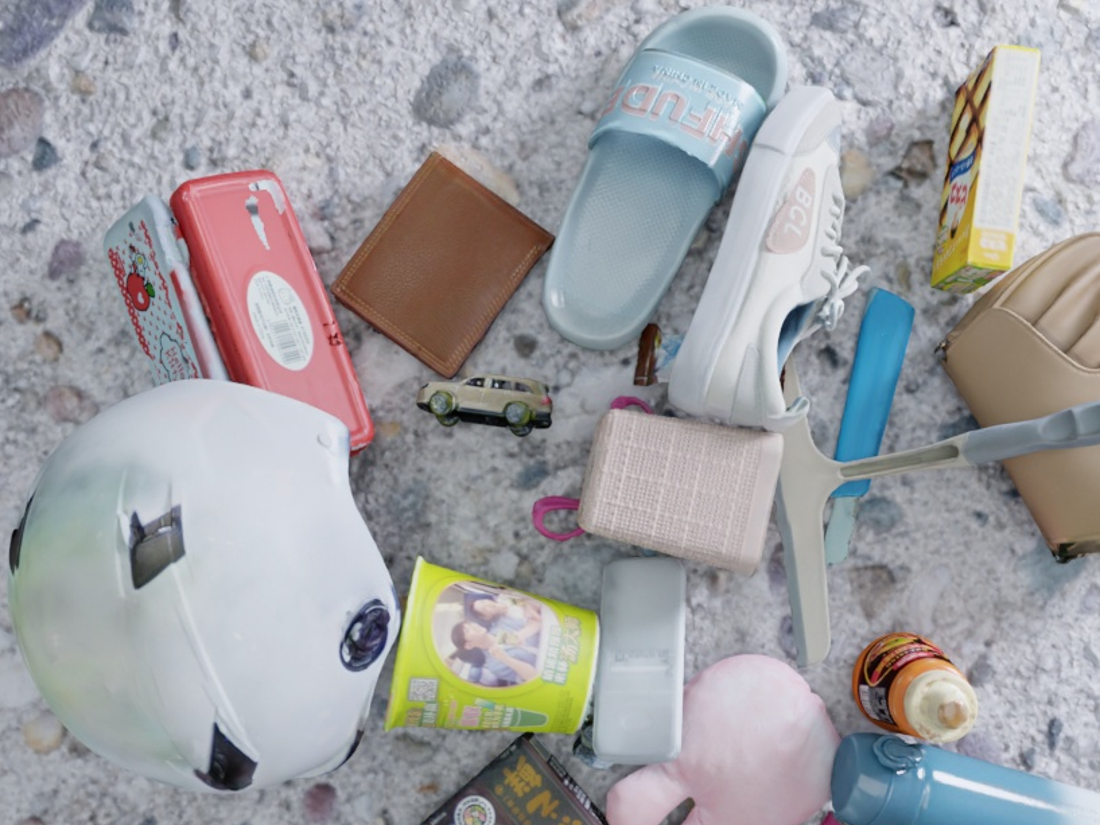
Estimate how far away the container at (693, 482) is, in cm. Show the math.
Opposite edges: (586, 470), (772, 506)
Physical span ~ 12.1 cm
Span in pixels = sqrt((772 - 586)**2 + (506 - 470)**2) = 189 px
Focal length ~ 1240 px
Distance from the camera = focal length * physical span / span in pixels = 1240 * 12.1 / 189 = 79.4 cm
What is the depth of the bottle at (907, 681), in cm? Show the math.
Opposite edges: (851, 692), (975, 693)
Physical span ~ 7.7 cm
Span in pixels = sqrt((975 - 851)**2 + (693 - 692)**2) = 124 px
Distance from the camera = focal length * physical span / span in pixels = 1240 * 7.7 / 124 = 77.0 cm
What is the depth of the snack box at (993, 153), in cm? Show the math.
Opposite edges: (1002, 44), (969, 293)
Physical span ~ 16.3 cm
Span in pixels = sqrt((1002 - 969)**2 + (293 - 44)**2) = 251 px
Distance from the camera = focal length * physical span / span in pixels = 1240 * 16.3 / 251 = 80.5 cm
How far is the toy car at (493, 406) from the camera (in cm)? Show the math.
Opposite edges: (417, 394), (551, 411)
Physical span ~ 9.0 cm
Span in pixels = sqrt((551 - 417)**2 + (411 - 394)**2) = 135 px
Distance from the camera = focal length * physical span / span in pixels = 1240 * 9.0 / 135 = 82.7 cm
